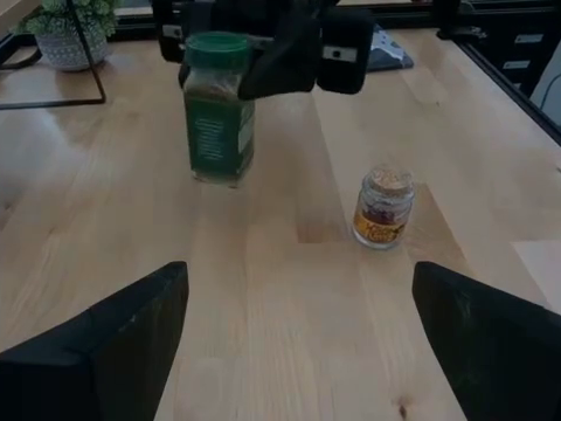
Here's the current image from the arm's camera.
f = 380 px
- the green-lidded spice jar at (216, 108) to the spot at (383, 398) depth separation: 3.7 cm
- direct distance the green-lidded spice jar at (216, 108)–the spot at (285, 122): 19.2 cm
- distance from camera to the spot at (368, 159): 38.5 cm
- distance from camera to the spot at (9, 129): 43.4 cm
- distance from the spot at (383, 398) to the spot at (6, 264): 29.2 cm
